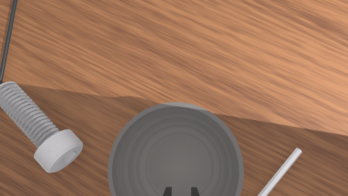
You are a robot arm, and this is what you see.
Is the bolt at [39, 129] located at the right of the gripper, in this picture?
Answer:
No.
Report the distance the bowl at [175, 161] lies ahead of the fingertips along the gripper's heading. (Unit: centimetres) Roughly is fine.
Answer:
I'd say 5 cm.
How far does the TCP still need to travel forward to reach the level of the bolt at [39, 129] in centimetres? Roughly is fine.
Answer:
Around 5 cm forward.
